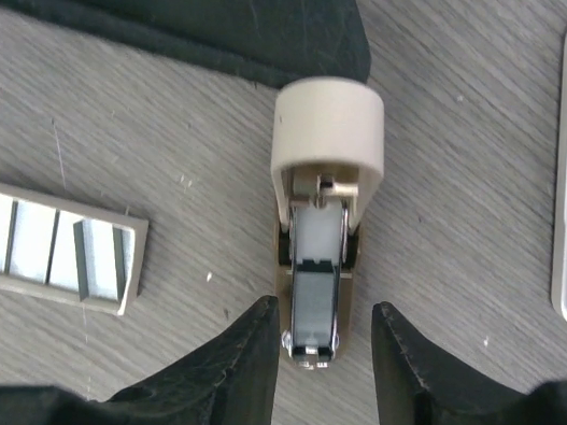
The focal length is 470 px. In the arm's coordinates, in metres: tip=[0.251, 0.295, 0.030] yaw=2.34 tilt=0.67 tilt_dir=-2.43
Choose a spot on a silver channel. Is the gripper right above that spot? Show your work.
Silver channel: pixel (316, 288)
Spot straight below the gripper: (324, 311)
Gap right in the picture: about -0.002 m
Gap up in the picture: about 0.009 m
Picture right, in the arm's axes = (cos(yaw), sin(yaw)) = (cos(2.34), sin(2.34)) = (-0.696, 0.718)
Picture up, in the arm's axes = (-sin(yaw), cos(yaw)) = (-0.718, -0.696)
Move = gap right * picture right + gap up * picture up = -0.002 * (-0.696, 0.718) + 0.009 * (-0.718, -0.696) = (-0.005, -0.008) m
Target = tip + move = (0.251, 0.295) + (-0.005, -0.008) = (0.246, 0.287) m
Distance to move = sqrt((-0.005)^2 + (-0.008)^2) = 0.009 m
Lined up (within 0.02 m)? 0.009 < 0.02, so yes
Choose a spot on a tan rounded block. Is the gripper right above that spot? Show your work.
Tan rounded block: pixel (328, 132)
Spot straight below the gripper: (324, 311)
Gap right in the picture: about 0.000 m
Gap up in the picture: about 0.053 m
Picture right, in the arm's axes = (cos(yaw), sin(yaw)) = (cos(2.34), sin(2.34)) = (-0.696, 0.718)
Picture up, in the arm's axes = (-sin(yaw), cos(yaw)) = (-0.718, -0.696)
Move = gap right * picture right + gap up * picture up = 0.000 * (-0.696, 0.718) + 0.053 * (-0.718, -0.696) = (-0.038, -0.037) m
Target = tip + move = (0.251, 0.295) + (-0.038, -0.037) = (0.213, 0.258) m
Distance to move = sqrt((-0.038)^2 + (-0.037)^2) = 0.053 m
Lined up (within 0.02 m)? 0.053 >= 0.02, so no
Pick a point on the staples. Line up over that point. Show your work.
Staples: pixel (44, 246)
Spot straight below the gripper: (324, 311)
Gap right in the picture: about -0.091 m
Gap up in the picture: about 0.020 m
Picture right, in the arm's axes = (cos(yaw), sin(yaw)) = (cos(2.34), sin(2.34)) = (-0.696, 0.718)
Picture up, in the arm's axes = (-sin(yaw), cos(yaw)) = (-0.718, -0.696)
Move = gap right * picture right + gap up * picture up = -0.091 * (-0.696, 0.718) + 0.020 * (-0.718, -0.696) = (0.049, -0.079) m
Target = tip + move = (0.251, 0.295) + (0.049, -0.079) = (0.300, 0.216) m
Distance to move = sqrt(0.049^2 + (-0.079)^2) = 0.093 m
Lined up before the move (within 0.02 m)? 0.093 >= 0.02, so no
